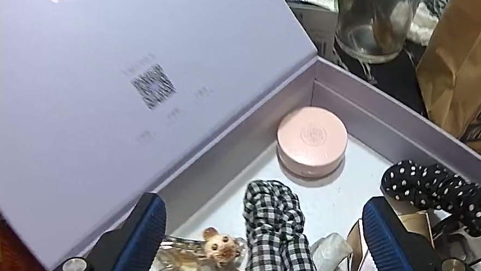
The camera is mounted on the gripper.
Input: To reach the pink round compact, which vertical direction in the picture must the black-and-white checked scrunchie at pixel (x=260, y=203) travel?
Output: up
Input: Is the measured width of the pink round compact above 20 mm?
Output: Yes
